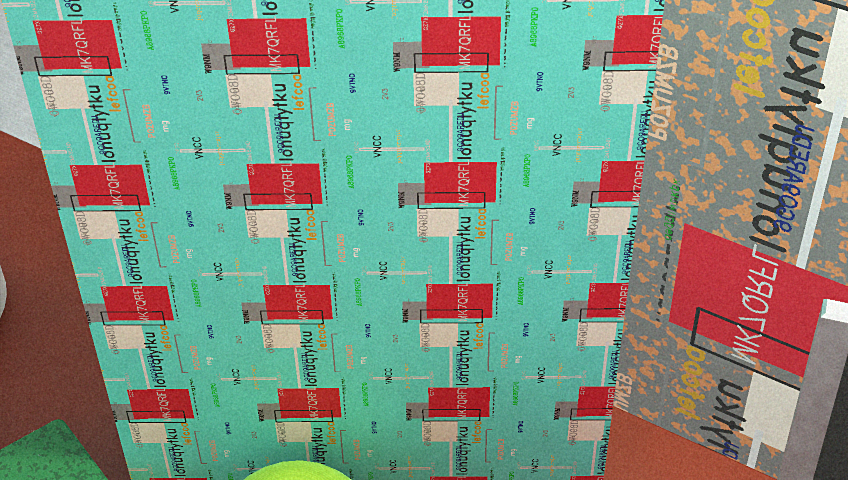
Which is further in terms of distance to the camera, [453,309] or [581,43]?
[453,309]

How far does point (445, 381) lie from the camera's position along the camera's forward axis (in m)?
0.515

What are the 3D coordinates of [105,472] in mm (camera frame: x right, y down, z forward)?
(-130, 95, 582)

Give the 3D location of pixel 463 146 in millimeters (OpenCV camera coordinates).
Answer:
(12, -29, 435)

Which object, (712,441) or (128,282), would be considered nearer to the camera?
(128,282)

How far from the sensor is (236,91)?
421 millimetres

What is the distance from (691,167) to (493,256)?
261mm

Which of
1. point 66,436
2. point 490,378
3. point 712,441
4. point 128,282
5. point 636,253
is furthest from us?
point 712,441

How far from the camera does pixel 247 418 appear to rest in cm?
53.1

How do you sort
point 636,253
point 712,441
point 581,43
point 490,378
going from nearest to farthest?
1. point 581,43
2. point 490,378
3. point 636,253
4. point 712,441

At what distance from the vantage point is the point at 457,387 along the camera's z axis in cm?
51.8

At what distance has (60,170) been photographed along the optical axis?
0.443 metres

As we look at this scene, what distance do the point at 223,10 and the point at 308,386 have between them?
167 millimetres

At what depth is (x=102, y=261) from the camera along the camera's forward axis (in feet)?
1.548

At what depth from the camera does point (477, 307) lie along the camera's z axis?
0.487 meters

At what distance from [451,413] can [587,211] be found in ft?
0.368

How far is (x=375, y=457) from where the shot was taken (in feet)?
1.798

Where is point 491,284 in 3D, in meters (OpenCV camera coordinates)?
(0.023, 0.015, 0.479)

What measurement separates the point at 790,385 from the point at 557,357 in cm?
29.9

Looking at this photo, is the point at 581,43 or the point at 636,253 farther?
the point at 636,253

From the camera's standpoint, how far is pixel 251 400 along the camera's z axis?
0.523m

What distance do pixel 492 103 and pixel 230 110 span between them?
0.078 meters

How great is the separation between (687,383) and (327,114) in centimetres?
43.7
